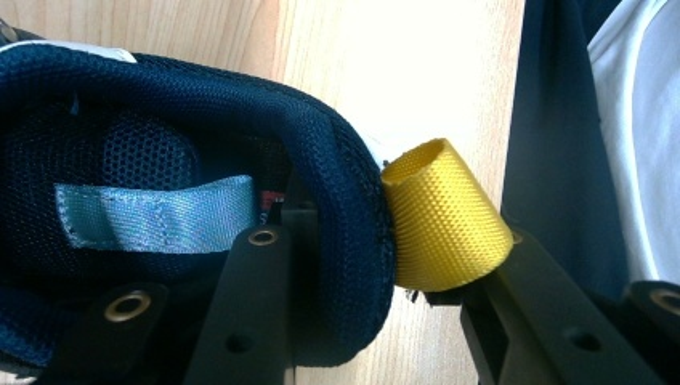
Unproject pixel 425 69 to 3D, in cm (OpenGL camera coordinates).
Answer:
(4.1, 5.9, -16.7)

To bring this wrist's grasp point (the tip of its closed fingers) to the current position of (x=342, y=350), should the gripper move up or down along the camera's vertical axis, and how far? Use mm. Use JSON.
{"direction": "down", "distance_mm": 34}

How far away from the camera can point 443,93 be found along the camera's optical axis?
167 mm

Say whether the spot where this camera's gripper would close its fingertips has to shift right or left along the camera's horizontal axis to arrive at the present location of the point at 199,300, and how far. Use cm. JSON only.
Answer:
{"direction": "left", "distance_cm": 3.8}

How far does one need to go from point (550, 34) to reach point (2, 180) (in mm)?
294

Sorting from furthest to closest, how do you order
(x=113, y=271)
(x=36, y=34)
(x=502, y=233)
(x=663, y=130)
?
(x=663, y=130) → (x=36, y=34) → (x=113, y=271) → (x=502, y=233)

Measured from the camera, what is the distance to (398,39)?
0.544 feet

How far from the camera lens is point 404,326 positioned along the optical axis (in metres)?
0.165

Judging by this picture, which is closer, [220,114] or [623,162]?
[220,114]

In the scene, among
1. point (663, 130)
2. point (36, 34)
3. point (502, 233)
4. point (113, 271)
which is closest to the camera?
point (502, 233)

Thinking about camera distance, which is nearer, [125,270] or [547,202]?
[125,270]

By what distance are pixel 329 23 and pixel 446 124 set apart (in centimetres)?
7.3

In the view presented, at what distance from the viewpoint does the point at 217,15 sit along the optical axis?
0.158 meters

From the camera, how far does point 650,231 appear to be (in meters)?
0.198

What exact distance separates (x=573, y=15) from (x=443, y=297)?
25.2 cm

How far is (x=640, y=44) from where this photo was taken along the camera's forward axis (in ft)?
0.681

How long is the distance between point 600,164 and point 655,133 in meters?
0.029

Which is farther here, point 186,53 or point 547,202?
point 547,202

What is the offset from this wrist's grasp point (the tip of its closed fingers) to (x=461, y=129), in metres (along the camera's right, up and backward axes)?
(0.049, 0.033, -0.057)

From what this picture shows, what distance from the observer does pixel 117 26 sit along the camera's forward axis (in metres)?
0.154

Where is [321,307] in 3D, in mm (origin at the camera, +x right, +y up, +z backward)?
(-4, -26, -80)

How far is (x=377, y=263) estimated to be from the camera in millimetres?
77

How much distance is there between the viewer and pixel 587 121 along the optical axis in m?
0.219

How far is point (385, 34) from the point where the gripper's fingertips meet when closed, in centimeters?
9.5

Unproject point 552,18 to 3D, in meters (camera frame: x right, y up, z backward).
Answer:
(0.147, 0.121, -0.240)

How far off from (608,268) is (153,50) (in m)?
0.274

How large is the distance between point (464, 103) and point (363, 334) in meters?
0.129
